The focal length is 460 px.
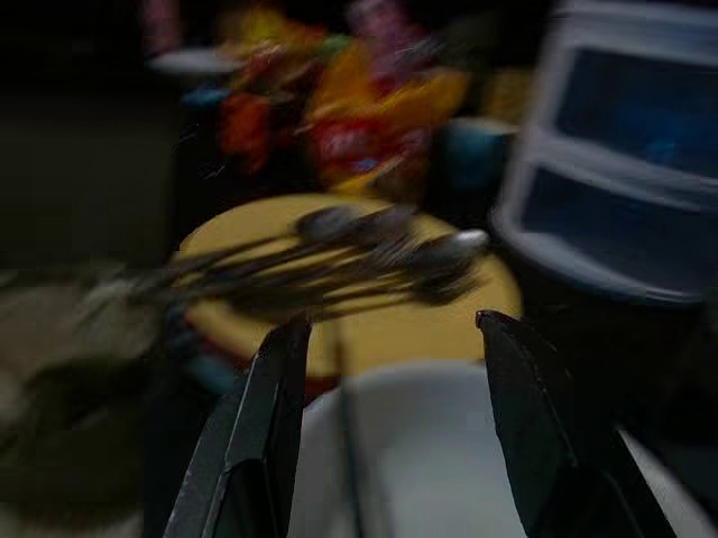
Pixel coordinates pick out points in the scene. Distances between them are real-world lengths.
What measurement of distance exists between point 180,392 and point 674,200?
393 millimetres

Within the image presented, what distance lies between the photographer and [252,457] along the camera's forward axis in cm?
6.5

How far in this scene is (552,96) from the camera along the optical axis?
1.330 feet

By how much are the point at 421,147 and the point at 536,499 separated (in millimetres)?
415

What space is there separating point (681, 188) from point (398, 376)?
312 mm

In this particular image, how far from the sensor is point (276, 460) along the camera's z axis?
0.07m

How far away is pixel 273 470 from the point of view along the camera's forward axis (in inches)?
2.72

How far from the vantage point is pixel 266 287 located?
25.9 centimetres

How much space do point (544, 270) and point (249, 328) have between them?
0.31 m

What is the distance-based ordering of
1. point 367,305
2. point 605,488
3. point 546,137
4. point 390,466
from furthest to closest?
point 546,137, point 367,305, point 390,466, point 605,488

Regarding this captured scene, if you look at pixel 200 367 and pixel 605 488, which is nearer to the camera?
pixel 605 488

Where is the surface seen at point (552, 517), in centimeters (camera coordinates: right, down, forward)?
(3.1, 4.1, 7.2)

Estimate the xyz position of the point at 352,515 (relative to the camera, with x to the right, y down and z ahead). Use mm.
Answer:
(-2, 95, 168)

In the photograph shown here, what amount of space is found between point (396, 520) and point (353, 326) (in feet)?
0.32

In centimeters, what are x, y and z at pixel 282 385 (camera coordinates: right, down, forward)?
(-1.3, 2.2, 7.9)

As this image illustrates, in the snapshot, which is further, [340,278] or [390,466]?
[340,278]

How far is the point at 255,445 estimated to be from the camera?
0.07 meters

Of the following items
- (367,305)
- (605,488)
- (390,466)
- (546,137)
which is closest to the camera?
(605,488)

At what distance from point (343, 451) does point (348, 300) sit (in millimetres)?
100

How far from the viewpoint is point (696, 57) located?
317 millimetres

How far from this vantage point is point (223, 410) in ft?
0.24

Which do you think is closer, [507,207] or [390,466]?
[390,466]

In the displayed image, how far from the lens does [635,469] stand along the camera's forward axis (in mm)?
65
